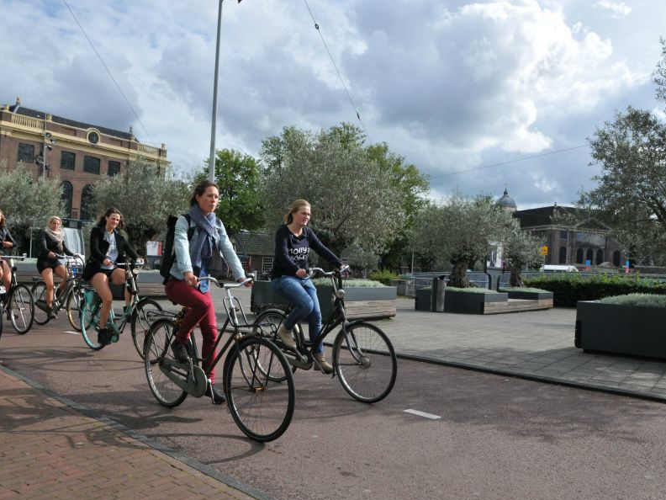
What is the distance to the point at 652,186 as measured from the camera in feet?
28.9

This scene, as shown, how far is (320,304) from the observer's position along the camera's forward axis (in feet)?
41.0

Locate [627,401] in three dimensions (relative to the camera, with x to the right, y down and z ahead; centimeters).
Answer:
(289, 149, 588)

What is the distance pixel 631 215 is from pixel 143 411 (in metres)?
8.17

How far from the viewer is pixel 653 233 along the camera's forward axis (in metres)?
10.3

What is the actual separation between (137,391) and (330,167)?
10.4 metres

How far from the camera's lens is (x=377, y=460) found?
381 centimetres

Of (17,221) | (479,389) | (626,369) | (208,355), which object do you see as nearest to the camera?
(208,355)

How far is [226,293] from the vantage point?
16.0 feet

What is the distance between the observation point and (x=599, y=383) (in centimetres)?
662

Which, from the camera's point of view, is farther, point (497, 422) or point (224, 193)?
point (224, 193)

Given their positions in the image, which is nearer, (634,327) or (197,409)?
(197,409)

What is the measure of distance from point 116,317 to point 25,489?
14.2 ft

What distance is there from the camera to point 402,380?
6.45 meters

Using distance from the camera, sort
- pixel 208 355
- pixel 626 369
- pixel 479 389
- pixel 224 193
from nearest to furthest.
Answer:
pixel 208 355 < pixel 479 389 < pixel 626 369 < pixel 224 193

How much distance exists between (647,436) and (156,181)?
19693 mm

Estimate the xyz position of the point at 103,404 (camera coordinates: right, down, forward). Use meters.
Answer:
(-1.96, 1.32, 4.91)

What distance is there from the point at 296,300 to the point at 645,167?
6097mm

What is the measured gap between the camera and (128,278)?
7403 mm

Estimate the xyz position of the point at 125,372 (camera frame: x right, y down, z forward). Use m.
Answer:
(-2.24, 1.32, 6.24)

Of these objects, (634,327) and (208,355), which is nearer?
(208,355)

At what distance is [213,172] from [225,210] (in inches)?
1128

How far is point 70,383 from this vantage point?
5611 mm
